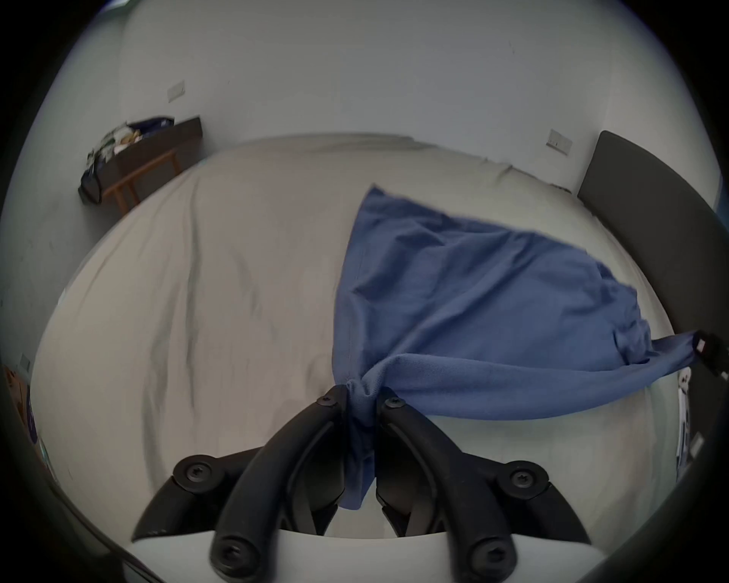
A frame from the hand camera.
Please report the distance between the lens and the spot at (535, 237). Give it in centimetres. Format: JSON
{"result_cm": 27.2}
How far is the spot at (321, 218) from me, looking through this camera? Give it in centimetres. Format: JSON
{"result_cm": 32.7}
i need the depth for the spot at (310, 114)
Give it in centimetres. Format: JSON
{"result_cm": 79.5}
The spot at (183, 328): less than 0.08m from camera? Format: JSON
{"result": false}
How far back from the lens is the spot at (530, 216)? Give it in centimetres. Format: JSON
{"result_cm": 41.6}
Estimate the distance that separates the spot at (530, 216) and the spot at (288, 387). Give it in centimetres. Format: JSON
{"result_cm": 60.6}
